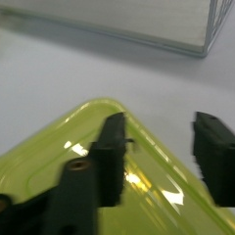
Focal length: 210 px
[request] What's the camera's distance to the spot at (x=53, y=46)?
[reply] 31.9 cm.
[request] Tell me which of the spot at (x=94, y=106) and the spot at (x=168, y=211) sits nearer to the lens.
[reply] The spot at (x=168, y=211).
[request] How far into the scene is the spot at (x=173, y=171), counting from the camera?
[reply] 17.7 cm.
[request] The spot at (x=122, y=22) is how far from the camera?
[reply] 29.3 cm.
[request] Looking from the camera, how much further away is the spot at (x=115, y=10) than the spot at (x=160, y=111)?
[reply] 10.2 cm.
[request] What distance separates the spot at (x=168, y=211) from the spot at (x=115, y=10)?
[reply] 28.3 cm.
[request] What's the straight distance from the spot at (x=160, y=111) over to the spot at (x=53, y=46)?
[reply] 19.6 cm.
